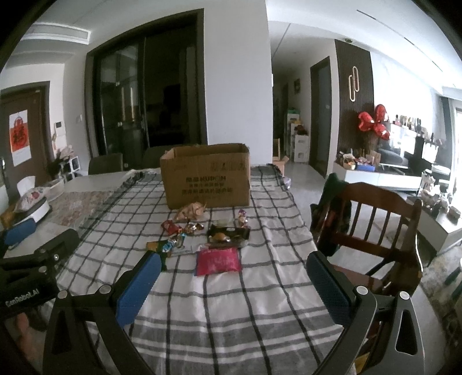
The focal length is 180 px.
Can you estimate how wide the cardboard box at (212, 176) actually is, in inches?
Probably around 8.9 in.
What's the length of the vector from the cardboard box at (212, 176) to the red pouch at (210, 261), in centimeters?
Close to 22.4 cm.
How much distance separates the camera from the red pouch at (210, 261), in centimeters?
I'd say 28.5 cm.
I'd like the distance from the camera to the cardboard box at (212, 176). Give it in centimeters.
Close to 44.0 cm.
